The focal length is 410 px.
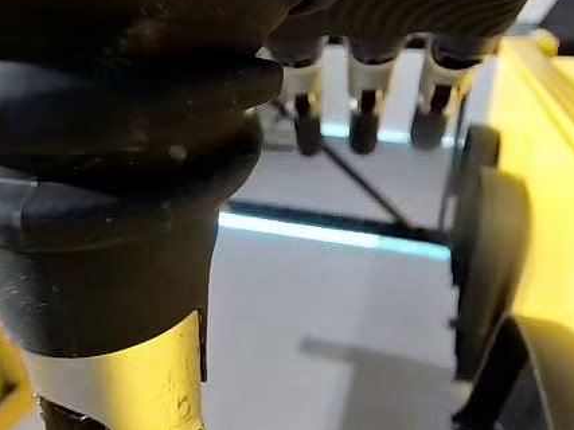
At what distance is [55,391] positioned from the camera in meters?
0.079

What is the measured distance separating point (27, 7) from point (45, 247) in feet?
0.096

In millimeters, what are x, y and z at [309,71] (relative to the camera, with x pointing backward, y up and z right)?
(-135, 48, 8)

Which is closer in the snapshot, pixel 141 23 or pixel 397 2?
pixel 141 23

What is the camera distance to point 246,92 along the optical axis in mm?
63

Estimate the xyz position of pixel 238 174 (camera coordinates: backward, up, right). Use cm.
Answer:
(-6.8, 0.7, -0.8)

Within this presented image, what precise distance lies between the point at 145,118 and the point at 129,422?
64mm

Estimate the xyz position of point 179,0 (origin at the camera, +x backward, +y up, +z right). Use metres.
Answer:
(-0.049, 0.026, -0.013)

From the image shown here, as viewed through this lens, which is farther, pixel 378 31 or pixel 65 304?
pixel 378 31

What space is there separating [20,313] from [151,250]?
0.023m

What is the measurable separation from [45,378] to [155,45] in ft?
0.204

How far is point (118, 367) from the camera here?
0.251ft

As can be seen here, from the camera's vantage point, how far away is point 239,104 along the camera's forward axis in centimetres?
6.3

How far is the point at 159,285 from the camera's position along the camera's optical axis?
0.229 ft

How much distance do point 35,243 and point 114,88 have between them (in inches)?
0.91

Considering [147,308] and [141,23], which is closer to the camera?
[141,23]

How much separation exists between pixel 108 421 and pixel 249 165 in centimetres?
5.7

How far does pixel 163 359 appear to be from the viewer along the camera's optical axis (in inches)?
3.17

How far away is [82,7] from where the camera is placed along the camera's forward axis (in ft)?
0.148

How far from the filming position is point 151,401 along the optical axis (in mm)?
84

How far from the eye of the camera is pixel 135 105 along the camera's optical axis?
0.050 m
